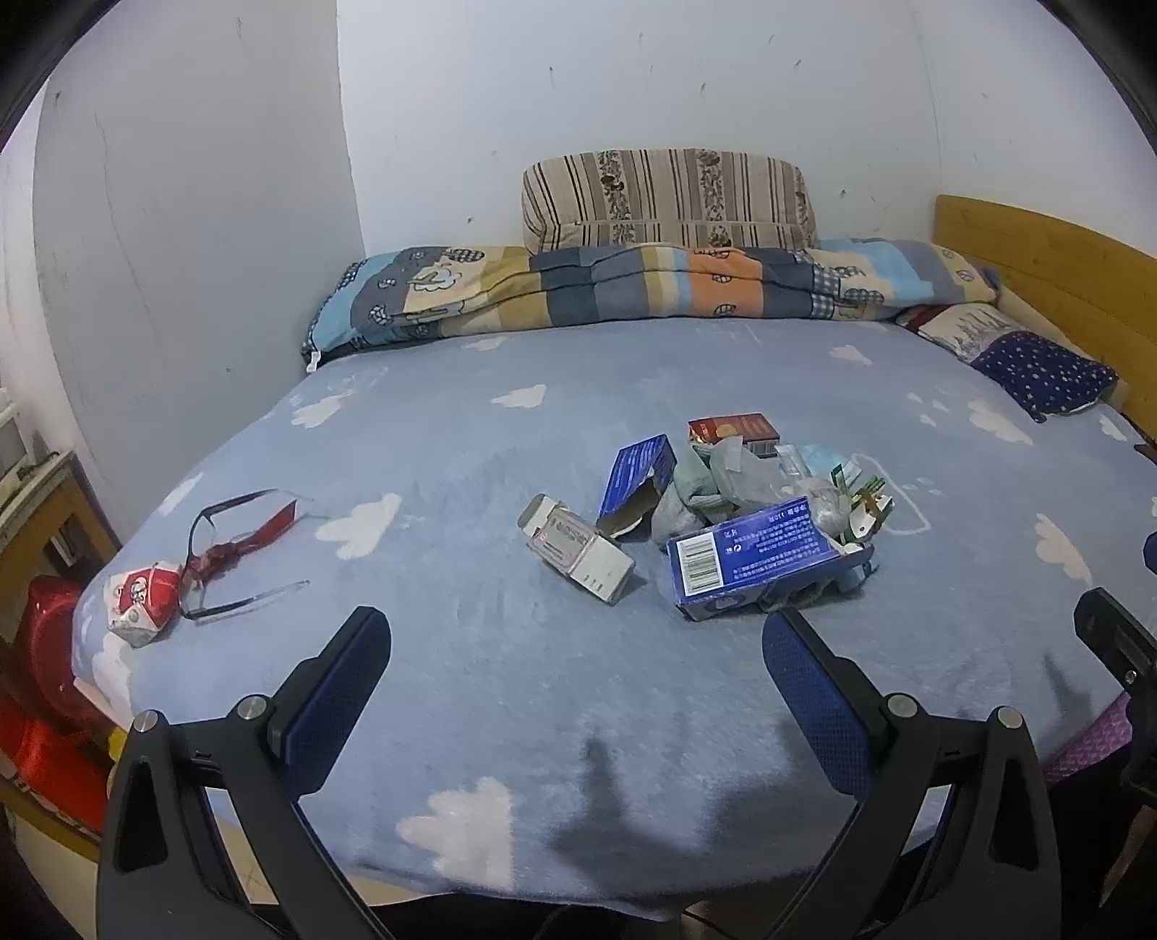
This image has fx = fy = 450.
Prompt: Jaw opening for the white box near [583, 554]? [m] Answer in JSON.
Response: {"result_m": 0.037}

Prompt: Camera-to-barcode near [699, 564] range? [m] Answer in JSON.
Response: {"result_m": 0.266}

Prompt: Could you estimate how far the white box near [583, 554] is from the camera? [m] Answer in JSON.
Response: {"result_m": 0.287}

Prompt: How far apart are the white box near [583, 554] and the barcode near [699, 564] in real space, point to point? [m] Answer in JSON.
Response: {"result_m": 0.075}

